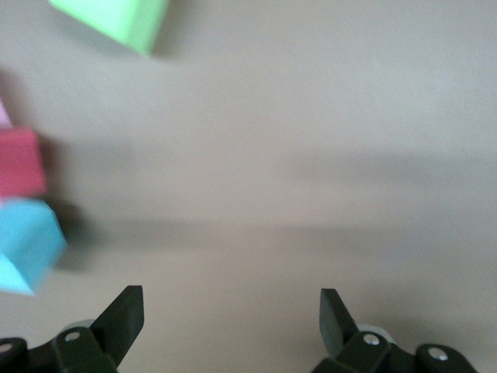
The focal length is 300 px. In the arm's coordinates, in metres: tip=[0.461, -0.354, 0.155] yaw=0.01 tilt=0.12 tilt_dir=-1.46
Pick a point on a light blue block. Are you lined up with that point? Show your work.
Light blue block: at (32, 237)
Going straight down, the gripper lands at: (239, 216)
Offset right in the image ≈ -0.187 m
Offset up in the image ≈ 0.000 m
Image right, in the arm's axes = (cos(yaw), sin(yaw)) = (cos(0.01), sin(0.01)) = (1.000, 0.010)
Image up, in the arm's axes = (-sin(yaw), cos(yaw)) = (-0.010, 1.000)
Move = offset right × image right + offset up × image up = -0.187 × (1.000, 0.010) + 0.000 × (-0.010, 1.000) = (-0.187, -0.002) m
Target = tip + move = (0.461, -0.354) + (-0.187, -0.002) = (0.274, -0.356) m
Distance to move = √((-0.187)² + (-0.002)²) = 0.187 m
Lined up (within 0.02 m)? 0.187 ≥ 0.02, so no
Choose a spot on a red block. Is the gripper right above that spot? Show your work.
Red block: at (21, 166)
Going straight down, the gripper lands at: (239, 216)
Offset right in the image ≈ -0.201 m
Offset up in the image ≈ 0.062 m
Image right, in the arm's axes = (cos(yaw), sin(yaw)) = (cos(0.01), sin(0.01)) = (1.000, 0.010)
Image up, in the arm's axes = (-sin(yaw), cos(yaw)) = (-0.010, 1.000)
Move = offset right × image right + offset up × image up = -0.201 × (1.000, 0.010) + 0.062 × (-0.010, 1.000) = (-0.202, 0.060) m
Target = tip + move = (0.461, -0.354) + (-0.202, 0.060) = (0.259, -0.294) m
Distance to move = √((-0.202)² + 0.060²) = 0.211 m
Lined up (within 0.02 m)? 0.211 ≥ 0.02, so no
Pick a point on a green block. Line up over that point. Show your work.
Green block: at (132, 22)
Going straight down, the gripper lands at: (239, 216)
Offset right in the image ≈ -0.076 m
Offset up in the image ≈ 0.174 m
Image right, in the arm's axes = (cos(yaw), sin(yaw)) = (cos(0.01), sin(0.01)) = (1.000, 0.010)
Image up, in the arm's axes = (-sin(yaw), cos(yaw)) = (-0.010, 1.000)
Move = offset right × image right + offset up × image up = -0.076 × (1.000, 0.010) + 0.174 × (-0.010, 1.000) = (-0.078, 0.173) m
Target = tip + move = (0.461, -0.354) + (-0.078, 0.173) = (0.383, -0.181) m
Distance to move = √((-0.078)² + 0.173²) = 0.190 m
Lined up to begin with (within 0.02 m)? 0.190 ≥ 0.02, so no
